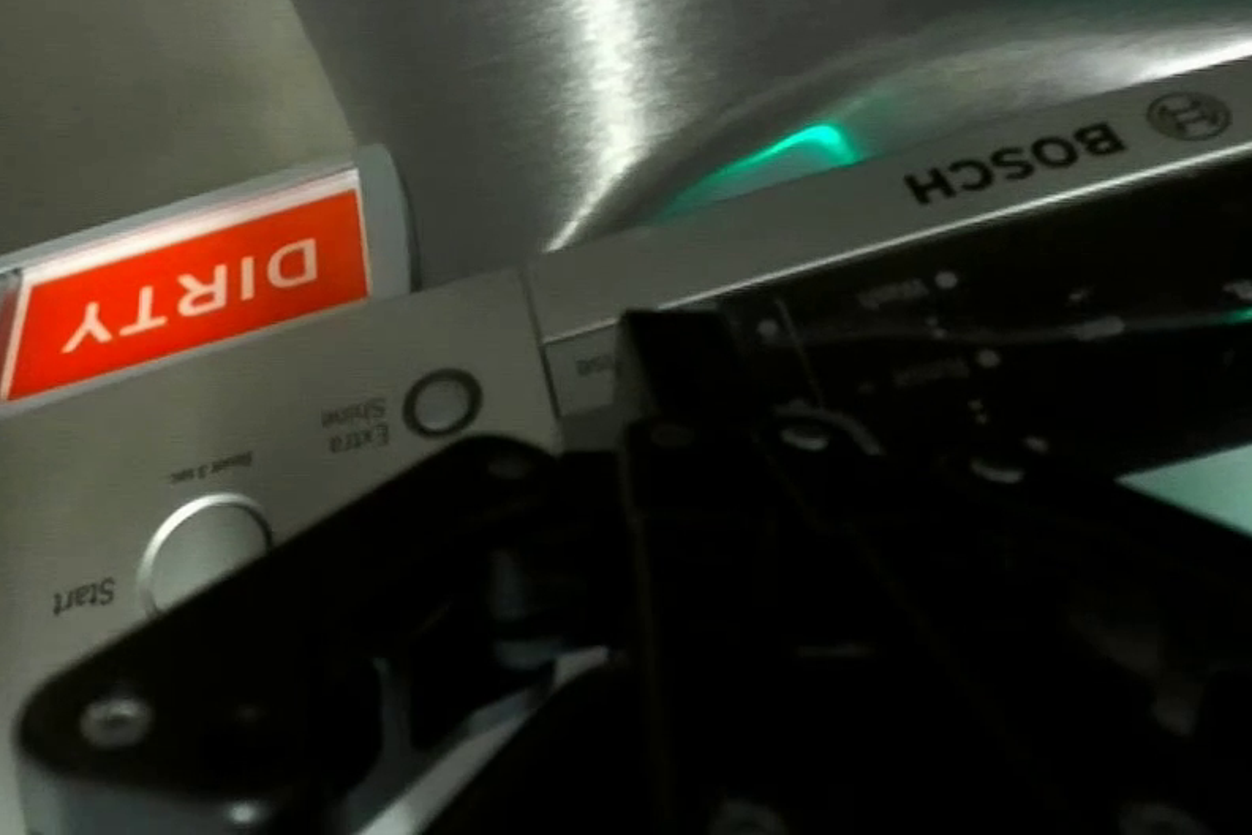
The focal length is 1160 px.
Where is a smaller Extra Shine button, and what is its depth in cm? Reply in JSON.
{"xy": [441, 404], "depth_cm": 19.0}
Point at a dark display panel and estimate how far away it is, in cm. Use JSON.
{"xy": [1161, 313], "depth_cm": 16.9}
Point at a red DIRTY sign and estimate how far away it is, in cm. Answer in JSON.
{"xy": [188, 294], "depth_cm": 23.7}
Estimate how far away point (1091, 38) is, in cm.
23.2
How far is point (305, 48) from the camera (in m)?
0.305
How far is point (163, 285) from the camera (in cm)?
24.0
